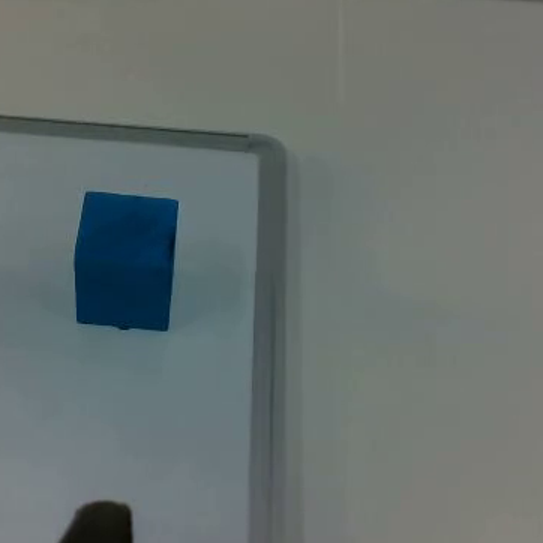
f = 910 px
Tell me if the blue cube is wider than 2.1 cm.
yes
